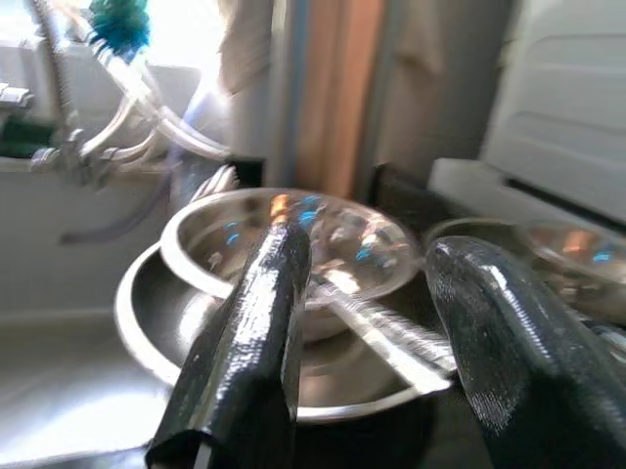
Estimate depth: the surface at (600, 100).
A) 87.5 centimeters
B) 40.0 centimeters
B
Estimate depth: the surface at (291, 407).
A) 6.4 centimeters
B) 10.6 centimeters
A
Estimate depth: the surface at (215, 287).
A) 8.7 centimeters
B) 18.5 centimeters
B
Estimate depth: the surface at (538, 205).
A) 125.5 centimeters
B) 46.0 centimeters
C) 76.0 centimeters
B
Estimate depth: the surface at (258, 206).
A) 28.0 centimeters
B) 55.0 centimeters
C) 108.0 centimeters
A
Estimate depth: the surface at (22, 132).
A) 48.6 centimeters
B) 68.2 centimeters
A
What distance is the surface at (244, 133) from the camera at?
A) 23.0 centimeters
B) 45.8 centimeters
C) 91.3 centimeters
B
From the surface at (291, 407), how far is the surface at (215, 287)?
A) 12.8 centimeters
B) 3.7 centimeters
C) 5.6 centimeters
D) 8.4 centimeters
A
